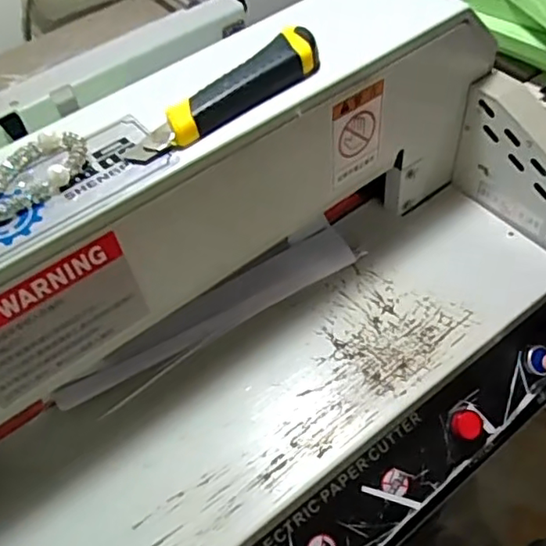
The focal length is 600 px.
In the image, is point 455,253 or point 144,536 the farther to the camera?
point 455,253

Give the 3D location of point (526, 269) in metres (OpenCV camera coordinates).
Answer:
(0.242, -0.003, 0.567)

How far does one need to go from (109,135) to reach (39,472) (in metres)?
0.266

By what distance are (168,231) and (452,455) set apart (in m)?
0.307

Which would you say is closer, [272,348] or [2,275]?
[2,275]

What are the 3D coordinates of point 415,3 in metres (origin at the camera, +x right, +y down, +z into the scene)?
(0.130, -0.241, 0.565)

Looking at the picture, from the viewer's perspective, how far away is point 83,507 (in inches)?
17.87

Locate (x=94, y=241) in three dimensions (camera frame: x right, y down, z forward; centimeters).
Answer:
(-11.2, -1.9, 39.2)

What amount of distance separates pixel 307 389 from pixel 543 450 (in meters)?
1.089

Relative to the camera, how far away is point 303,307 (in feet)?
1.832

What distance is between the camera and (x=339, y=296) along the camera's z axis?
0.563 m

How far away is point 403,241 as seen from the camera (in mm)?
601

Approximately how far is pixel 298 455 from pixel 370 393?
0.080m

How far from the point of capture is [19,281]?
37.3cm

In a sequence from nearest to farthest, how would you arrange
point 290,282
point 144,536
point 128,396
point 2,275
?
point 2,275 → point 144,536 → point 128,396 → point 290,282

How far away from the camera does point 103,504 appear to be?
0.454 metres

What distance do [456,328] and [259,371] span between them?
0.180 metres

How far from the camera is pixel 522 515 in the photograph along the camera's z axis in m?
1.281

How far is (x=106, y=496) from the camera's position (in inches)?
18.04

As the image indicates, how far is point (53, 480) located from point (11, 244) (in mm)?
206

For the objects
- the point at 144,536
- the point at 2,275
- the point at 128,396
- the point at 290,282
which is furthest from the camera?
the point at 290,282

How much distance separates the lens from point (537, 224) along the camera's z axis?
57.5 centimetres
